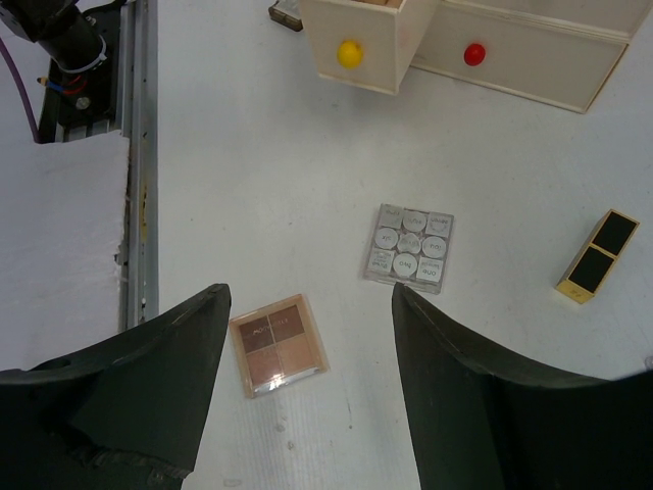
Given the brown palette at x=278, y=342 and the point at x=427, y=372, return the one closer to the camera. the point at x=427, y=372
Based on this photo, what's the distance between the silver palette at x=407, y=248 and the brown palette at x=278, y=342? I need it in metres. 0.134m
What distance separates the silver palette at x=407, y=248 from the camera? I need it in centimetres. 34.0cm
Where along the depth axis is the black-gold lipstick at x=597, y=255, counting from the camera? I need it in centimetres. 30.2cm
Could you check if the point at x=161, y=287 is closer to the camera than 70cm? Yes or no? yes
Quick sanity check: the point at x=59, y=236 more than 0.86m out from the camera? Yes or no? no
